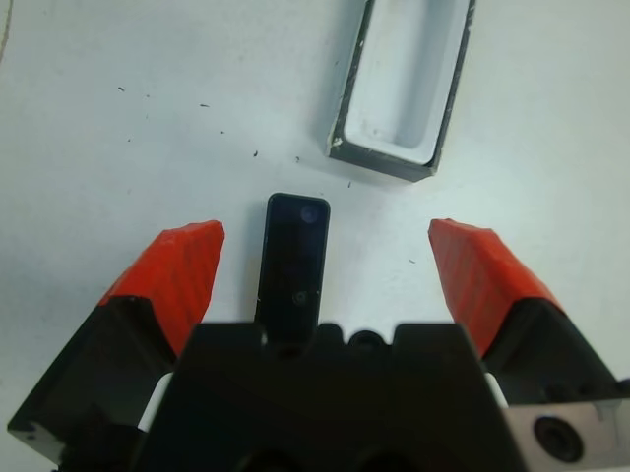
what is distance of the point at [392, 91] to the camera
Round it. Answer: Depth: 14 centimeters.
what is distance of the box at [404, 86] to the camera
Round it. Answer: Depth: 15 centimeters.
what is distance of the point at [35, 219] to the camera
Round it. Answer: Depth: 12 centimeters.
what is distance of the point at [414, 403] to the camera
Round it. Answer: Depth: 5 centimeters.
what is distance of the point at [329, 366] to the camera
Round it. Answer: Depth: 5 centimeters.
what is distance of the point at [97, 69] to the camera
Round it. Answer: Depth: 13 centimeters.
